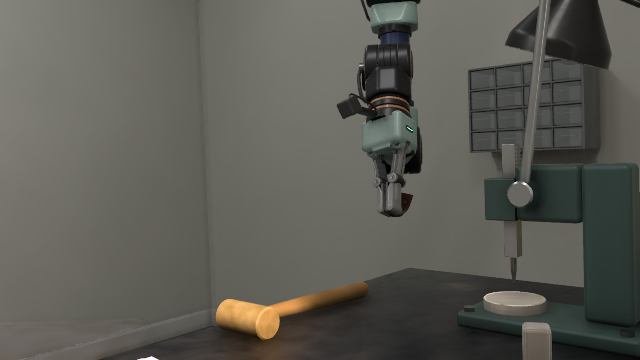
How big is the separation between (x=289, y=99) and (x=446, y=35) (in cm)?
90.0

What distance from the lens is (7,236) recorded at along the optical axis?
8.598 feet

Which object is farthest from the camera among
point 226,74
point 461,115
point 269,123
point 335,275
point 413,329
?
point 226,74

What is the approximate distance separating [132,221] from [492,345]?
8.871 feet

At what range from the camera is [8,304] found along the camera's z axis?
2623 mm

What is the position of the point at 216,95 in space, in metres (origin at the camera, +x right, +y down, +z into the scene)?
(-0.580, -0.473, 3.330)

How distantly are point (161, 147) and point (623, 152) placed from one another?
224.1cm

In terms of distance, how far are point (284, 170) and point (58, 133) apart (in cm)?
108.4

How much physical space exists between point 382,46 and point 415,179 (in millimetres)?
1621

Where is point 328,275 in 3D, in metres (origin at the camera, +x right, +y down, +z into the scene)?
(0.041, 0.458, 2.849)

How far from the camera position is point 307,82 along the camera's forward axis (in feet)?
9.416

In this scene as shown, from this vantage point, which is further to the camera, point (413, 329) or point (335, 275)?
point (335, 275)

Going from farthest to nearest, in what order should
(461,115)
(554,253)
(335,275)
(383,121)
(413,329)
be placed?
1. (335,275)
2. (461,115)
3. (554,253)
4. (383,121)
5. (413,329)

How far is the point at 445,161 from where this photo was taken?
2398 millimetres

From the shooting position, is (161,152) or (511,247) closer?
(511,247)

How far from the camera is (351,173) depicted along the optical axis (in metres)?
2.722

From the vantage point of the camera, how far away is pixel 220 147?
333.2 cm

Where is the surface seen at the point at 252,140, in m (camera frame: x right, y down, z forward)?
(-0.358, -0.210, 3.153)

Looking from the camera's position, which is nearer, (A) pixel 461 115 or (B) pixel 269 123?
(A) pixel 461 115

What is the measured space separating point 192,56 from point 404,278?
8.753ft

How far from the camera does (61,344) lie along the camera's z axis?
280.0cm

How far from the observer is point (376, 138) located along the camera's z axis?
87.0cm

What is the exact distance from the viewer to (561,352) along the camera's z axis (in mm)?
606
